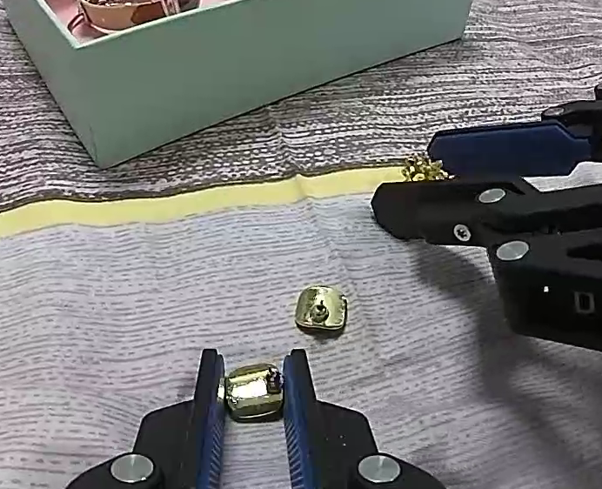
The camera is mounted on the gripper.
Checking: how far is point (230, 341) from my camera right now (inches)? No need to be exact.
5 in
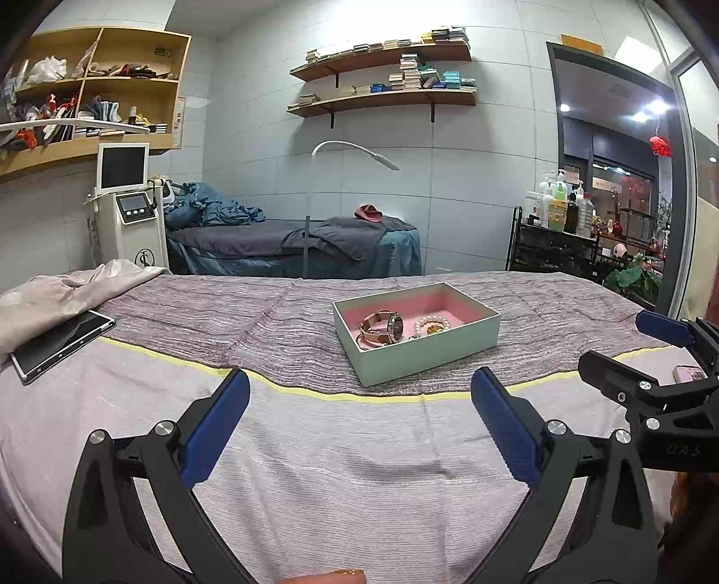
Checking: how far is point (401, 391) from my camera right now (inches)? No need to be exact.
11 in
